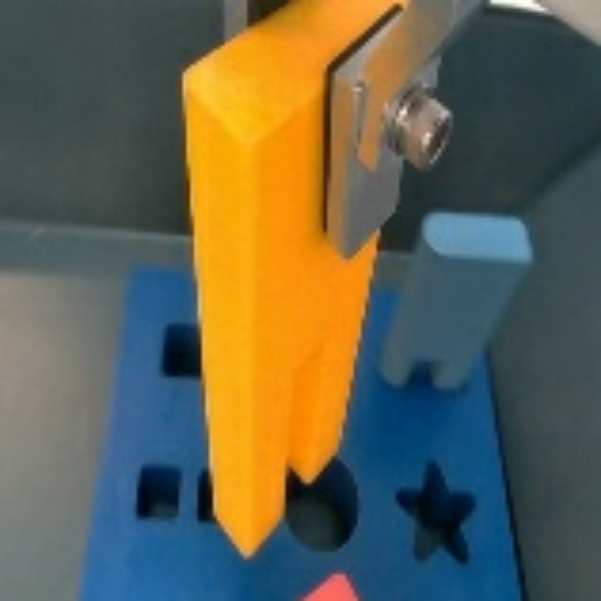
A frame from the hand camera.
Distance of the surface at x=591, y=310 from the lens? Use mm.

391 millimeters

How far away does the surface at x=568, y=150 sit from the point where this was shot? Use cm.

42.8 centimeters

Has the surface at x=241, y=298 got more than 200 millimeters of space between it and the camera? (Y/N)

N

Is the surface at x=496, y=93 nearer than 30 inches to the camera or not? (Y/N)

Y

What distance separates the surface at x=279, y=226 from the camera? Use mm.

138 millimeters

